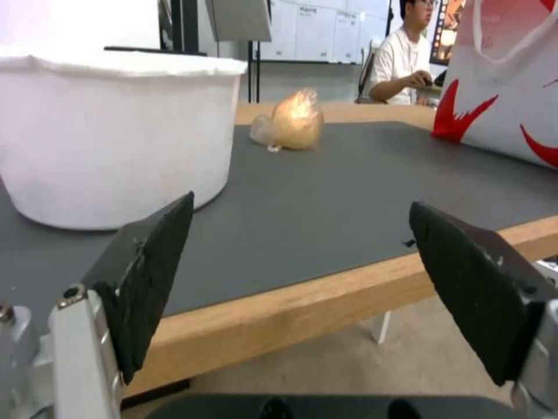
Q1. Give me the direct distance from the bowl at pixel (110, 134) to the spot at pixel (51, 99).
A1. About 3.3 centimetres

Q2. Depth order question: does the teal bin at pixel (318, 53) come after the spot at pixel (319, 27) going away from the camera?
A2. Not in the image

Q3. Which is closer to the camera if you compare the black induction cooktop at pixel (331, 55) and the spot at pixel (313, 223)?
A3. Not in frame

